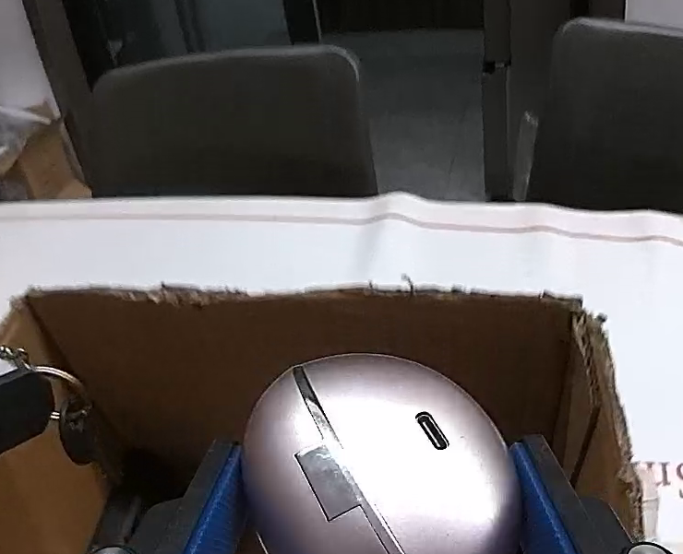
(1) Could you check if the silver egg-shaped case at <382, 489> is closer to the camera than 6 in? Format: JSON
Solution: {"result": true}
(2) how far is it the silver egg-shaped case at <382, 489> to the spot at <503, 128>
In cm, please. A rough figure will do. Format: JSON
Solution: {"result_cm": 156}
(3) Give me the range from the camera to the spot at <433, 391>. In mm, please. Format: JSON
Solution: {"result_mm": 107}
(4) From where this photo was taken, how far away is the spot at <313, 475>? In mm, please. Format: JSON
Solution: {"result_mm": 95}
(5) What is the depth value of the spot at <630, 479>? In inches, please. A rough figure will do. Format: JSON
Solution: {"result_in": 5}
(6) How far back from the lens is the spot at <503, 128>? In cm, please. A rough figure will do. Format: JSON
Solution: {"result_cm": 152}
